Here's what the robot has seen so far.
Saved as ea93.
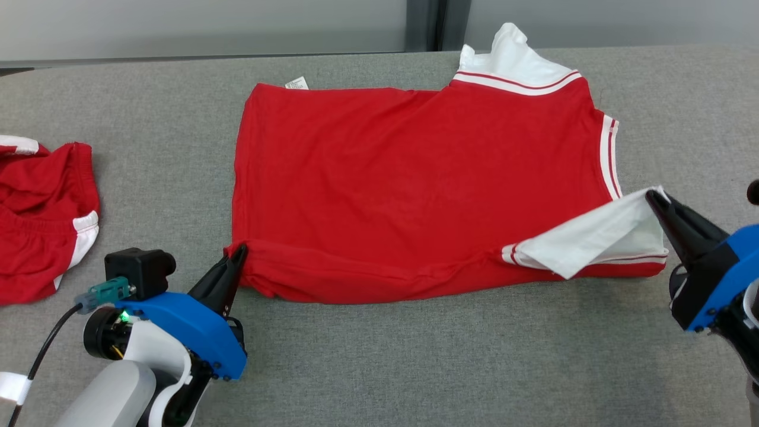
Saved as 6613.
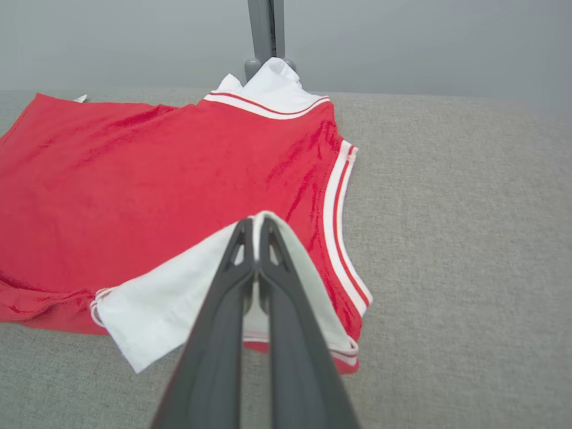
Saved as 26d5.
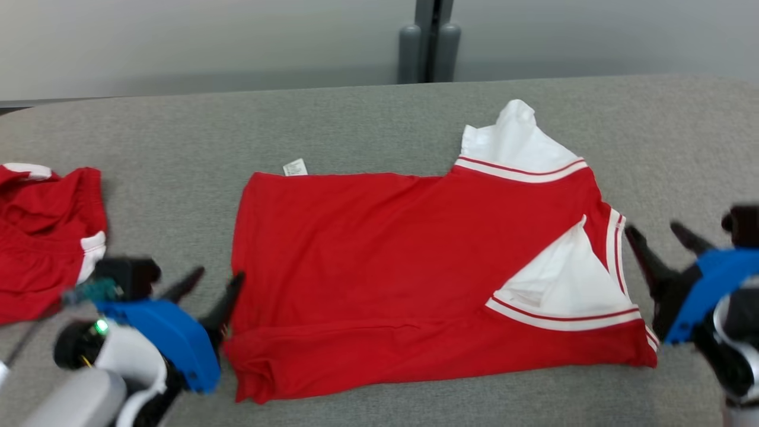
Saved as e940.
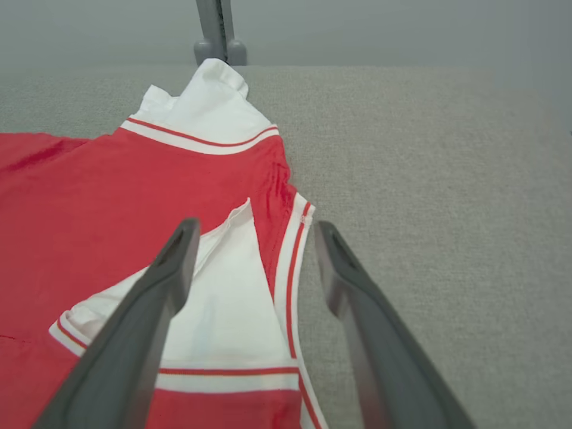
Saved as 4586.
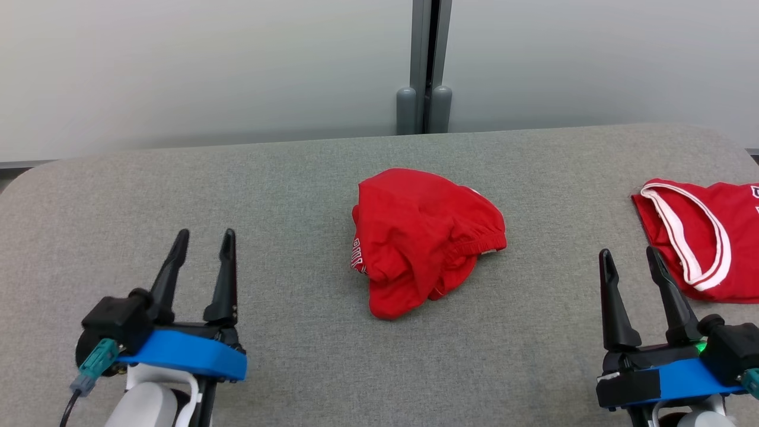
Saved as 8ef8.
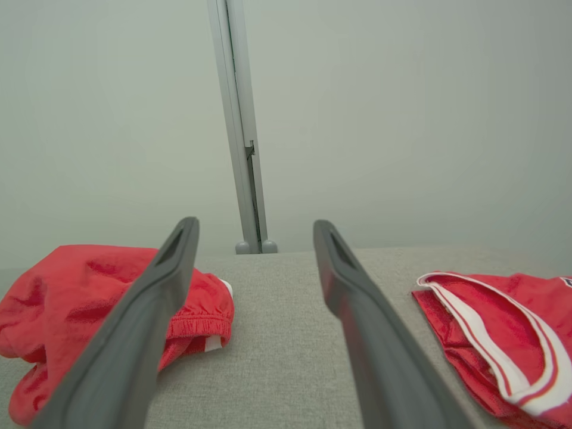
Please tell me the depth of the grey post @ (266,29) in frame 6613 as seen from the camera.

Roughly 54.2 cm from the viewpoint.

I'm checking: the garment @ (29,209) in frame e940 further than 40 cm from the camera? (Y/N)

N

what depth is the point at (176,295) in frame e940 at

8.0 cm, roughly.

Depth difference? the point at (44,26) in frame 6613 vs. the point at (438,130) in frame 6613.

It's 27.1 cm deeper.

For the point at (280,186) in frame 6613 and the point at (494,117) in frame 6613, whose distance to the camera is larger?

That's the point at (494,117) in frame 6613.

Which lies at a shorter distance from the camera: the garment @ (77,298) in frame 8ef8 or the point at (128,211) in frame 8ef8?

The garment @ (77,298) in frame 8ef8.

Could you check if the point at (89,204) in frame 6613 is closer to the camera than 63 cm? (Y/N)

Y

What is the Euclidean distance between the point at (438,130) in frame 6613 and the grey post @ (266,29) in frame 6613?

About 40.2 cm.

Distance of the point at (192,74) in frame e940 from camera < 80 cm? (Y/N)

Y

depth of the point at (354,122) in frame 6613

Approximately 32.0 cm.

